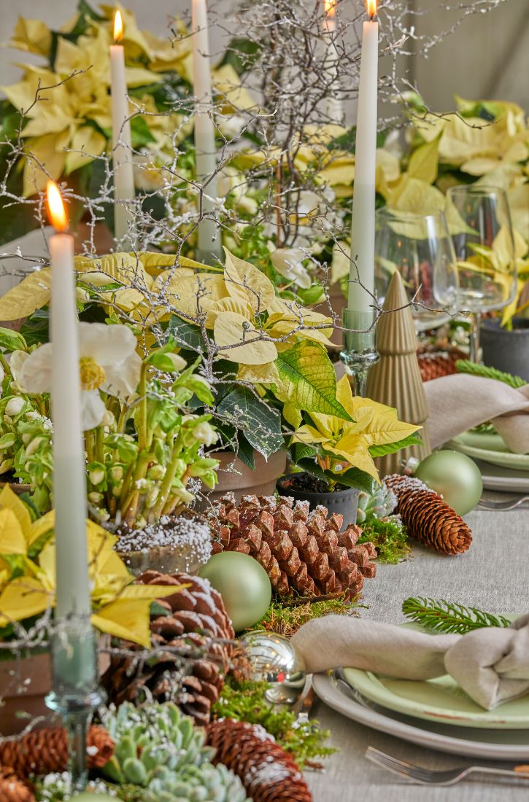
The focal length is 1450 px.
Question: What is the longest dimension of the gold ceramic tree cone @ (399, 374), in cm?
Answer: 18.7

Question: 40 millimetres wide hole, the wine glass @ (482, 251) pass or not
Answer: nope

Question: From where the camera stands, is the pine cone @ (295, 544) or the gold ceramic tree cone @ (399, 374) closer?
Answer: pine cone

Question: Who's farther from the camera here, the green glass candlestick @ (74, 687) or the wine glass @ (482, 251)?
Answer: wine glass

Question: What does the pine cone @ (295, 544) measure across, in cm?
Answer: 7.5

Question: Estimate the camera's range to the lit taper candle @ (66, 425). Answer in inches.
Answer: 31.8

